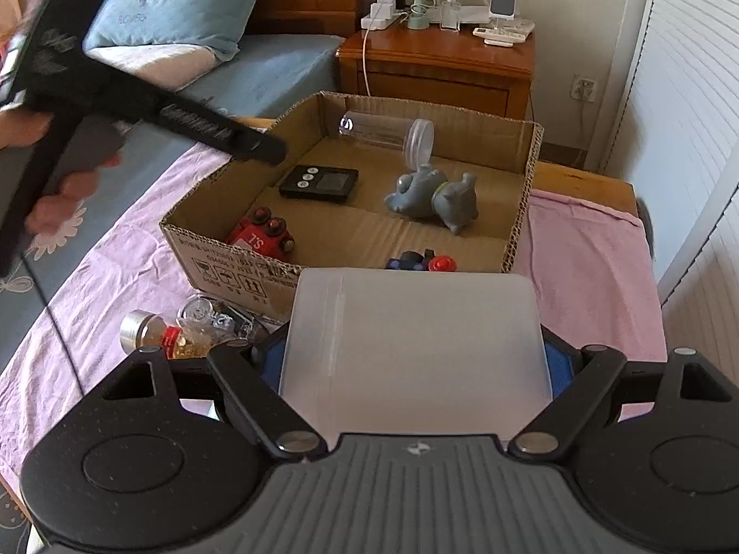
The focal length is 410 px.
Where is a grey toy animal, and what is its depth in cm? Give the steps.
Pixel: (421, 195)
Endpoints: (397, 179), (477, 209)
Apparent size = √((477 - 397)² + (209 - 179)²) = 85 px
Physical size ≈ 7.2 cm
Depth = focal length · physical size / apparent size = 410 · 7.2 / 85 = 34.7 cm
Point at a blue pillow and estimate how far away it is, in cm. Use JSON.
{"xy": [201, 1], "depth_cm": 84.0}
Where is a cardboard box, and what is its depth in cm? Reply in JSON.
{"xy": [355, 234], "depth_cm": 34.4}
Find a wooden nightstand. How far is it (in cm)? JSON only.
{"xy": [433, 65], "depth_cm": 88.1}
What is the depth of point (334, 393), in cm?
9.4
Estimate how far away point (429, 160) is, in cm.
43.5
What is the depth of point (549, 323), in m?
0.300
